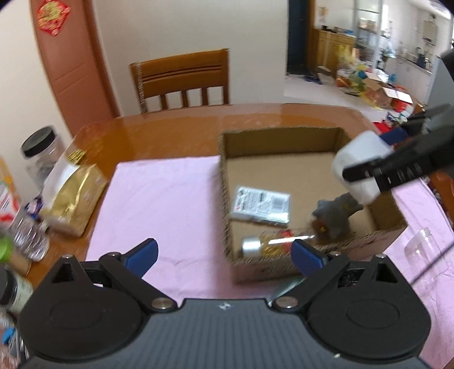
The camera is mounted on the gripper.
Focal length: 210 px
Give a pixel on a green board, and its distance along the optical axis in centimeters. No green board in this image.
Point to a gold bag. (71, 196)
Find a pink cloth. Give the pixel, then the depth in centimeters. (170, 199), 36.3 cm
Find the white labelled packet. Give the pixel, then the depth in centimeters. (261, 204), 30.8 cm
